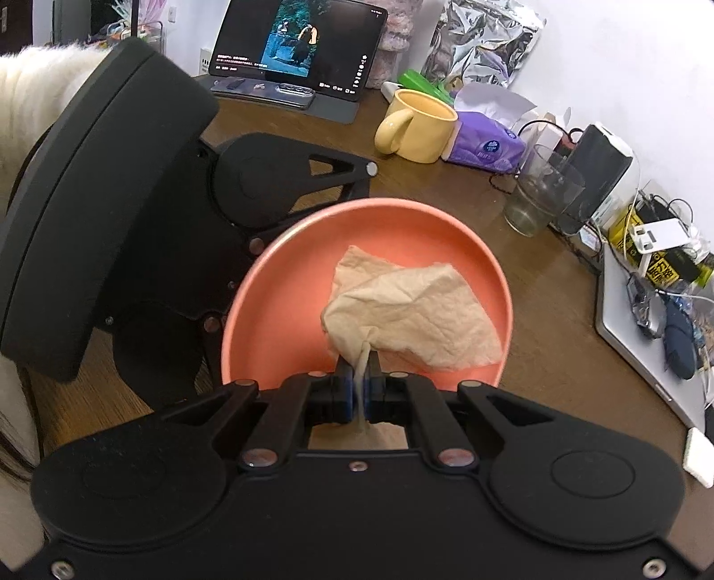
Question: So how far away from us is point (572, 283) in this picture in cm?
Answer: 42.5

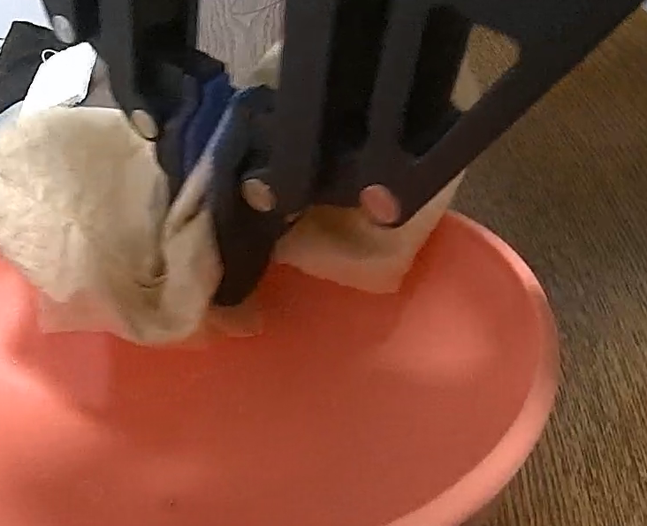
Question: So how far away from us is point (328, 317) in this picture in cm?
Answer: 15.9

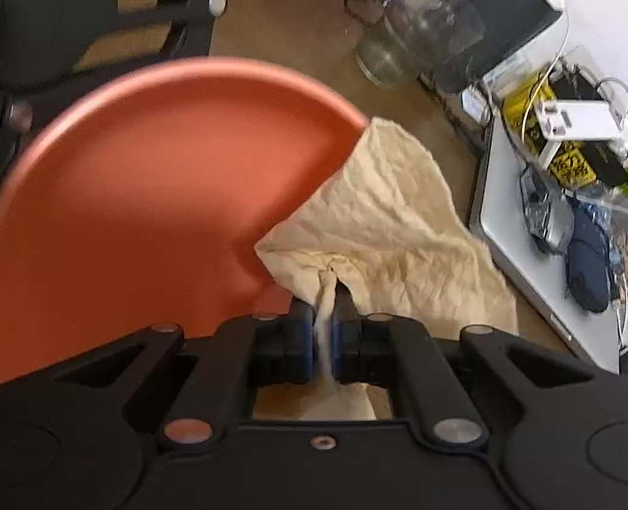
Question: So how far away from us is point (34, 251) in this picture in cm?
Answer: 10.9

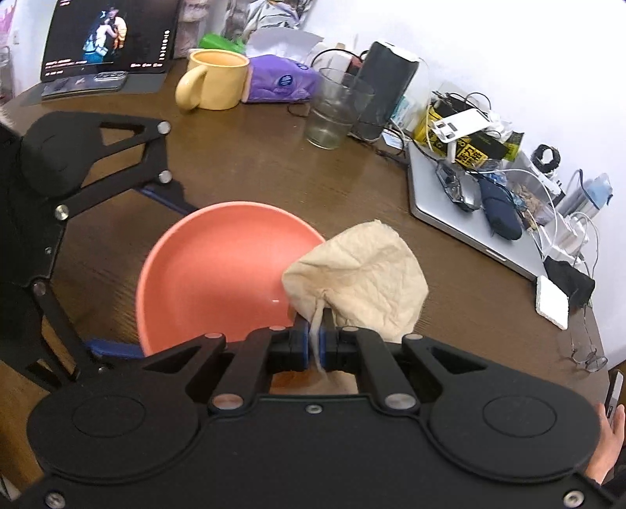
Question: So how far away from us is point (358, 291) in this picture in cm?
Answer: 14.5

